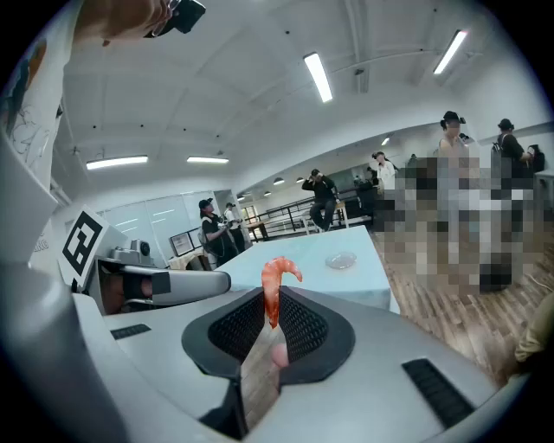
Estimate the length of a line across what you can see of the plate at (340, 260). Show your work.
Actual size ≈ 14.4 cm
Opposite edges: (325, 260), (356, 260)
Apparent size = 356 - 325 = 31 px
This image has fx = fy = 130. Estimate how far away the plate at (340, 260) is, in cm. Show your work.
Depth = focal length * actual size / apparent size = 130 * 14.4 / 31 = 60.4 cm
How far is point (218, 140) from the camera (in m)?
3.180
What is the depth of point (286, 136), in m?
3.096
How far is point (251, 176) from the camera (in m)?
4.087
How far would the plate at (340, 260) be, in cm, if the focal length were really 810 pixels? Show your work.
Depth = focal length * actual size / apparent size = 810 * 14.4 / 31 = 376.3 cm
